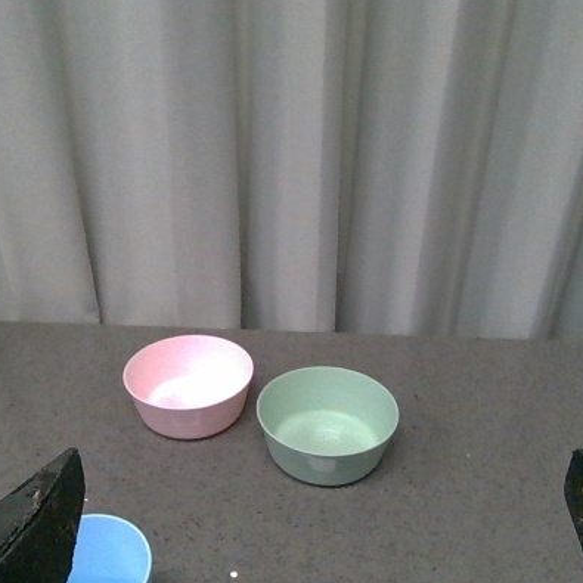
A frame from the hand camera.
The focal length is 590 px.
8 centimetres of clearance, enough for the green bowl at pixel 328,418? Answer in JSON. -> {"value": false}
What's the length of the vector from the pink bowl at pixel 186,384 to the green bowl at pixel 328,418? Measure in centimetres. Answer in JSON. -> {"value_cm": 15.1}
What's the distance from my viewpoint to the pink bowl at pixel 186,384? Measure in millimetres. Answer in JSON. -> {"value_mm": 600}
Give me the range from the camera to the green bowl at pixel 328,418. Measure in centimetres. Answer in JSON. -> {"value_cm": 54.5}
